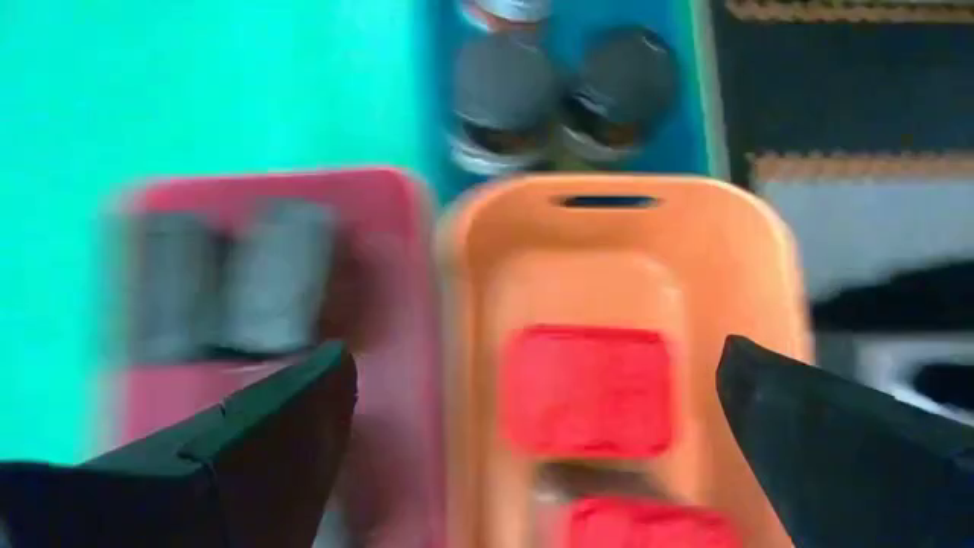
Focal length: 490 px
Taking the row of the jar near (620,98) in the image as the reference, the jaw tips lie below it.
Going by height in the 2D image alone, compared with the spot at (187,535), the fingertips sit higher.
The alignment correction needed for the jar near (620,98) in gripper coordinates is 0.036 m right and 0.056 m up.
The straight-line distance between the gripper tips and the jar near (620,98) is 0.114 m.
